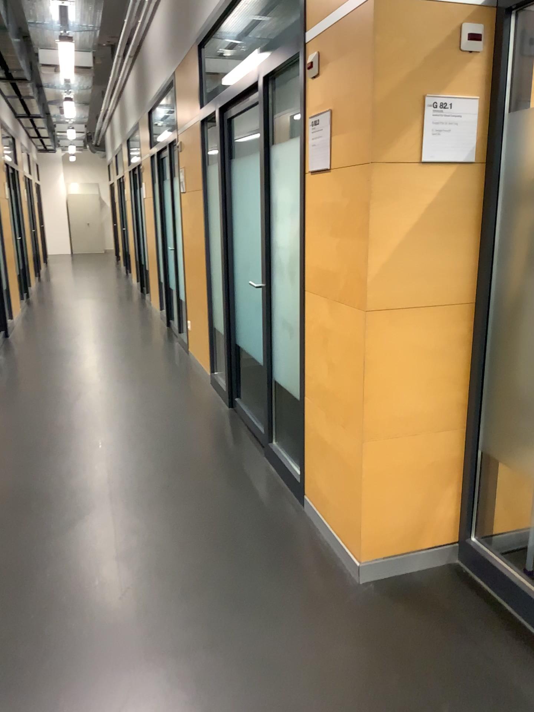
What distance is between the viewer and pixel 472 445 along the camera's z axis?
7.58 ft

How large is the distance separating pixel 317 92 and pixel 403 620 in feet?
6.56

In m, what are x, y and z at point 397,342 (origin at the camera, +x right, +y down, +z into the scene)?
(0.48, -0.02, 2.15)

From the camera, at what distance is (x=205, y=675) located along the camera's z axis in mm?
1863

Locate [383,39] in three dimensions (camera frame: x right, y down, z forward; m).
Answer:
(0.38, -0.99, 1.89)

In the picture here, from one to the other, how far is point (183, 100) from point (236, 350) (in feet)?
6.85

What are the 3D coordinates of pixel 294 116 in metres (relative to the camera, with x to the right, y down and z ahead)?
(0.14, -1.12, 2.86)

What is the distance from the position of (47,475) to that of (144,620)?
1.41 m

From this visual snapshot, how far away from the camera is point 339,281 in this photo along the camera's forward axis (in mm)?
2182

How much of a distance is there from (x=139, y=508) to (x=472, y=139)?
2.19 meters

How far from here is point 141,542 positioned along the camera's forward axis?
2611 mm

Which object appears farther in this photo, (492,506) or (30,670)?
(492,506)

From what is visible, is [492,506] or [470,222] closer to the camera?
[470,222]

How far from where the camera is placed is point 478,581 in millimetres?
2268

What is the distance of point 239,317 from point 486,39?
239cm

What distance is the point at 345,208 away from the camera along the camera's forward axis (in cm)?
206

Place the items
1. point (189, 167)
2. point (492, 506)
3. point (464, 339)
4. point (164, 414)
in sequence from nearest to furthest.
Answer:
point (464, 339), point (492, 506), point (164, 414), point (189, 167)

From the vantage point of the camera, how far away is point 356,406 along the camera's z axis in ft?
7.13

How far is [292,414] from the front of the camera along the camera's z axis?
3062mm

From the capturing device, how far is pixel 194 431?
3.89m

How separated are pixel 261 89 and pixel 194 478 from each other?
6.93 ft

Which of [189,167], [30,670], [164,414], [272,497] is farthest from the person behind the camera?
[189,167]

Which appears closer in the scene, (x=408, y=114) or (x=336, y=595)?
(x=408, y=114)
